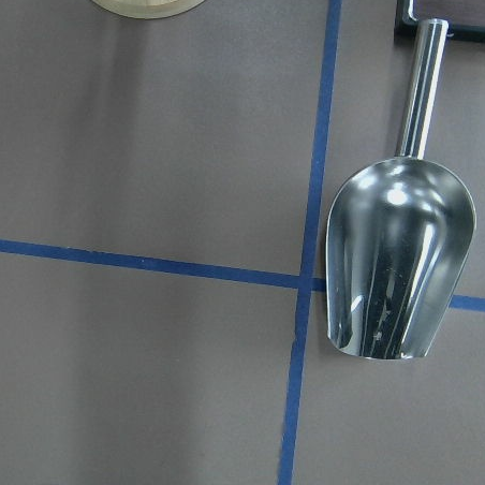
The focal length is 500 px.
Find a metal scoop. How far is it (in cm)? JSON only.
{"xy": [402, 214], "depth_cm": 34.5}
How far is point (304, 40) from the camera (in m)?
0.399
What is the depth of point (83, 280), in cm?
39.7
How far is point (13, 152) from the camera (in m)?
0.411
